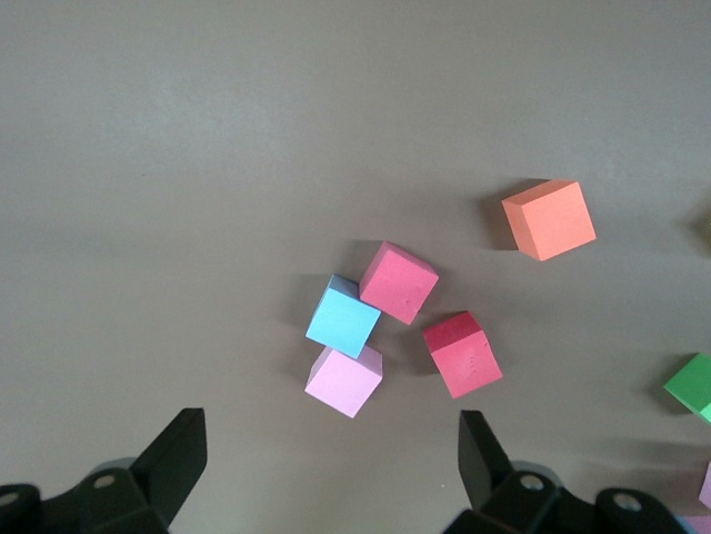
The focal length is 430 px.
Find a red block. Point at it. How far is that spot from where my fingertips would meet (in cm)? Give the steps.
Where the fingertips would meet: pixel (331, 434), depth ≈ 16.4 cm
Red block: pixel (458, 344), depth ≈ 45.7 cm
Ahead = object depth − fingertip depth = 45.7 − 16.4 = 29.3 cm
Right of the fingertips ≈ 11.6 cm
Down from the fingertips ≈ 1.5 cm
Straight-line distance = √(ahead² + right² + down²) = √(29.3² + 11.6² + 1.5²) = 31.5 cm
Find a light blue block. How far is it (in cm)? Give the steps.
Location: (344, 322)
Edges: (331, 347), (358, 290)
Span in pixels = √((358 − 331)² + (347 − 290)²) = 63 px
Physical span ≈ 6.7 cm
Depth = focal length × physical span ÷ span in pixels = 430 × 6.7 ÷ 63 = 45.7 cm
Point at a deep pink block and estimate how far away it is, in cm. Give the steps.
Location: (398, 280)
Edges: (382, 309), (412, 256)
Span in pixels = √((412 − 382)² + (309 − 256)²) = 61 px
Physical span ≈ 6.3 cm
Depth = focal length × physical span ÷ span in pixels = 430 × 6.3 ÷ 61 = 44.4 cm
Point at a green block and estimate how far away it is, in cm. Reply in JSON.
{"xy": [690, 384], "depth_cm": 51.1}
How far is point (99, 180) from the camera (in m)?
0.469
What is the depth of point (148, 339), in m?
0.516
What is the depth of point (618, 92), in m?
0.452
